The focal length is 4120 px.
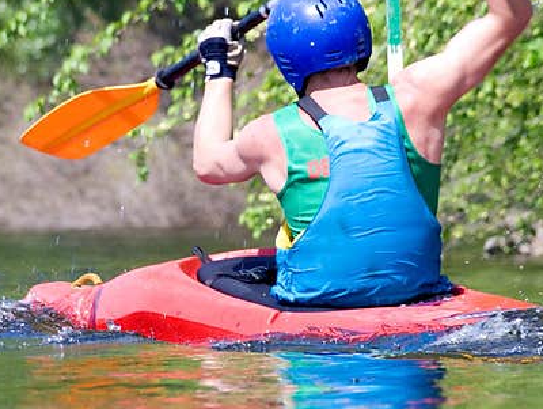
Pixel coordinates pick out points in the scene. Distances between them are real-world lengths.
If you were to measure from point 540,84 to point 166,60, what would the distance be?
334 cm

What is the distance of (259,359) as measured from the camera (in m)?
14.0

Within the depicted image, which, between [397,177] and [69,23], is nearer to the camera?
[397,177]

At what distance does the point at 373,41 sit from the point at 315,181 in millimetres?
7570

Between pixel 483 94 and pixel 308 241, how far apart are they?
644 cm

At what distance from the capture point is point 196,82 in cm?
2396

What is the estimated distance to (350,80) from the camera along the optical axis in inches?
566

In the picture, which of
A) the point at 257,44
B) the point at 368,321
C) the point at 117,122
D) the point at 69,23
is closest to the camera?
the point at 368,321

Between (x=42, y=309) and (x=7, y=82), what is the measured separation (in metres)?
29.5

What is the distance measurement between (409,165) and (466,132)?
7173 mm

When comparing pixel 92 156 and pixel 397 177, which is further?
pixel 92 156

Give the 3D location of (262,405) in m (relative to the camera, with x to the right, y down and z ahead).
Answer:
(-0.02, 0.56, 11.55)

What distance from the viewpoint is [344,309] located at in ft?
47.3

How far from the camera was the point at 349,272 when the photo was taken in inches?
565

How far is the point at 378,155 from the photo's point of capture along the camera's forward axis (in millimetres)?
14048

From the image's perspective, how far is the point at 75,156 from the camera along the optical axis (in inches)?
716

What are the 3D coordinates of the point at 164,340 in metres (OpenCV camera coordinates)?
(-0.40, 0.52, 15.64)

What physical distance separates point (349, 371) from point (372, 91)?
1579 mm

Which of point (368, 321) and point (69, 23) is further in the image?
point (69, 23)

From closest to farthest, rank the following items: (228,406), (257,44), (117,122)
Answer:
(228,406), (117,122), (257,44)

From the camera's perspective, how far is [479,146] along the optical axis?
21.6 m

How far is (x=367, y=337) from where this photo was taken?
13974mm

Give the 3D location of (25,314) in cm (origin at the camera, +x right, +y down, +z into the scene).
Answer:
(-105, 47, 1750)
